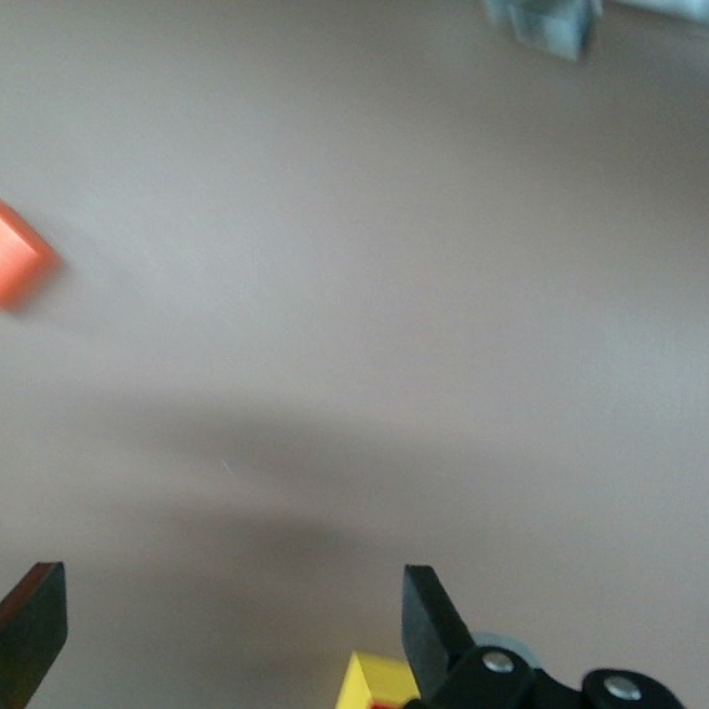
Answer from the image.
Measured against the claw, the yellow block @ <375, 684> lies right.
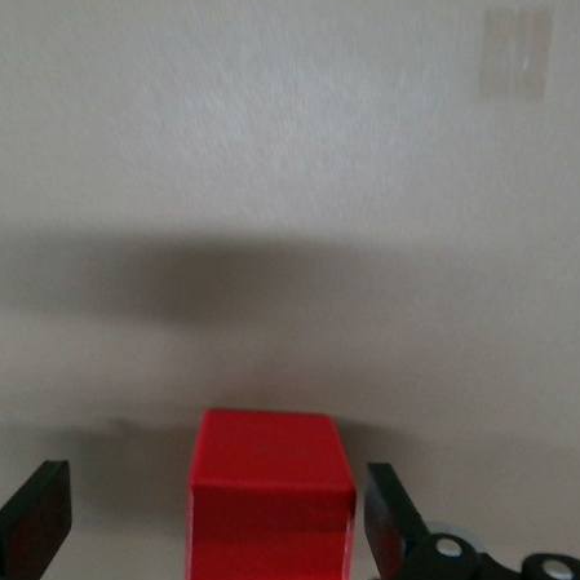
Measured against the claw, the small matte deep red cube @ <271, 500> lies right.
